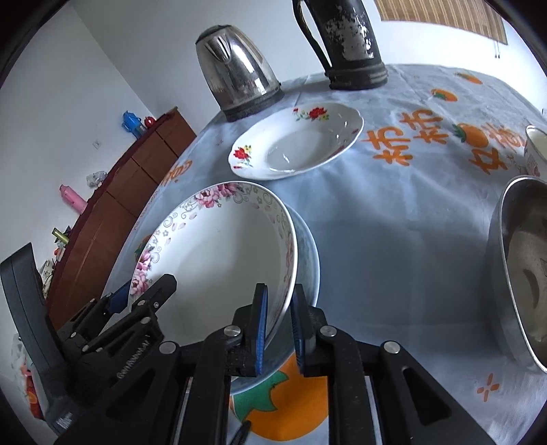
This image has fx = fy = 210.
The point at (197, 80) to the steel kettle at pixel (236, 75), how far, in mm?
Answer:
1786 millimeters
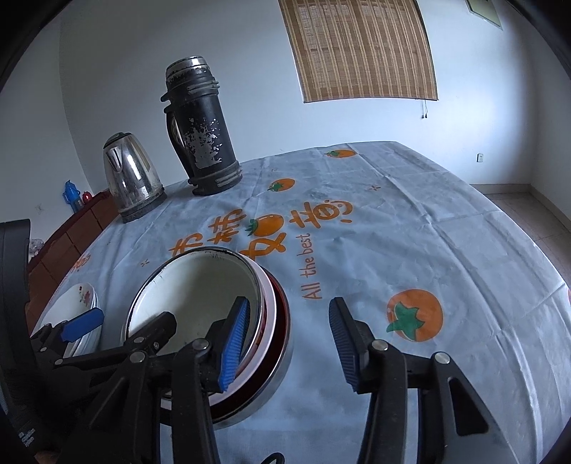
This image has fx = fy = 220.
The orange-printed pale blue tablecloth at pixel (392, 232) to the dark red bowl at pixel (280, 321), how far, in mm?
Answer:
198 millimeters
